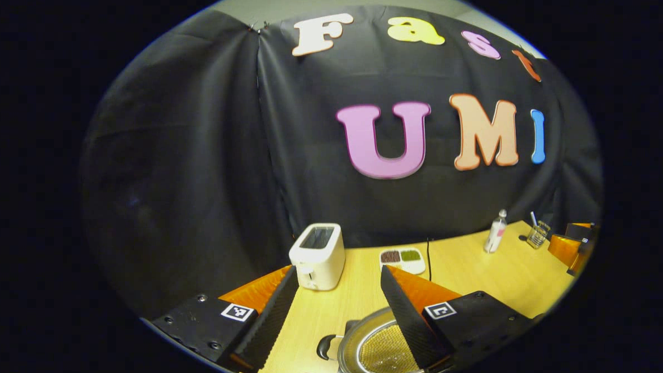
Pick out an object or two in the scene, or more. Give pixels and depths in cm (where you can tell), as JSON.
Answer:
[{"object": "white toaster", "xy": [318, 255], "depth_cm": 43.7}, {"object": "steel pot", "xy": [350, 349]}]

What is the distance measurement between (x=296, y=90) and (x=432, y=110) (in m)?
0.503

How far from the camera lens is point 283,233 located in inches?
27.84

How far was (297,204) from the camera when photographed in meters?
0.711

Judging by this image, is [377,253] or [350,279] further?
[377,253]

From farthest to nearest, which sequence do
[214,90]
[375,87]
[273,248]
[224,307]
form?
[273,248], [375,87], [214,90], [224,307]

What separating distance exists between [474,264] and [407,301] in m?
0.624

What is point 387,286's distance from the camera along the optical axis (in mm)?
107

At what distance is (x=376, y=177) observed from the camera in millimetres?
618

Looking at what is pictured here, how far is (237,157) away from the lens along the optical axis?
20.10 inches

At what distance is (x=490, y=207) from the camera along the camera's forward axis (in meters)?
0.532

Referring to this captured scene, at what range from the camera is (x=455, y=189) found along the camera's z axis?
552mm

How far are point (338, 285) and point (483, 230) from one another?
2.316ft

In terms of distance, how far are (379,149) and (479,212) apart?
20.78 inches

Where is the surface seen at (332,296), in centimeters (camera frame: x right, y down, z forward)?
(-0.2, 37.2, 43.7)

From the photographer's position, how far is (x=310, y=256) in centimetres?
43.8

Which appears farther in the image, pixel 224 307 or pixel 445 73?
pixel 445 73

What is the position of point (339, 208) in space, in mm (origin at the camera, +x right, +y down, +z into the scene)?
(32, 96, 687)
